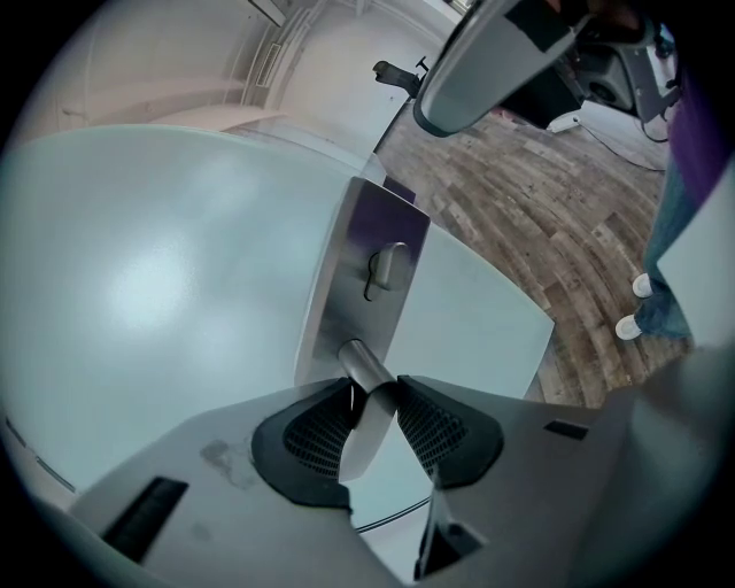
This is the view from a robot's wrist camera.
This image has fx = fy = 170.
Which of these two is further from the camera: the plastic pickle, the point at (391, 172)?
I can't find the plastic pickle in this picture.
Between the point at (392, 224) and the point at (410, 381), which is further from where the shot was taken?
The point at (392, 224) is farther.
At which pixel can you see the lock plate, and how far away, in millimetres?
(365, 276), 119 millimetres
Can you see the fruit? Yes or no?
no
